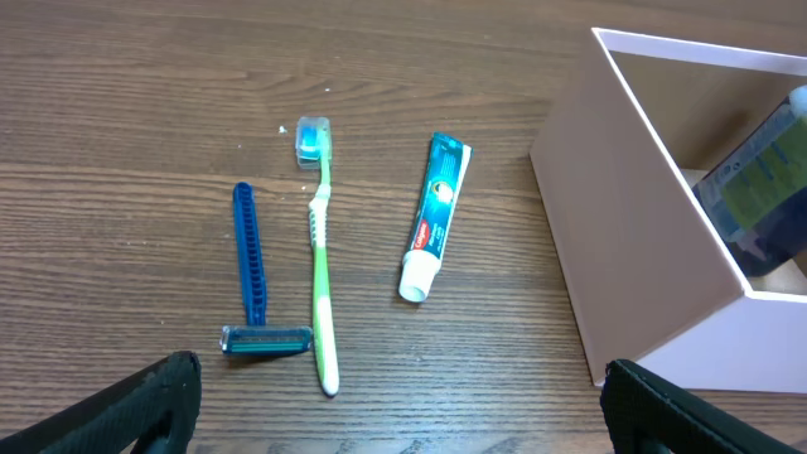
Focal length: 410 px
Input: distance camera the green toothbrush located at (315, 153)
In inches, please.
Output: Maybe 10.9 in.
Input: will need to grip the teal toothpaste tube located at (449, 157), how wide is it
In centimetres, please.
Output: Somewhere near 2.1 cm.
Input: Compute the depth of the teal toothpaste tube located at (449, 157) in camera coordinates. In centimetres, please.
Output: Depth: 29.2 cm.
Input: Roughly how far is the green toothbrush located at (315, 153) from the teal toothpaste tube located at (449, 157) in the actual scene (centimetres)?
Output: Best guess: 9.3 cm.
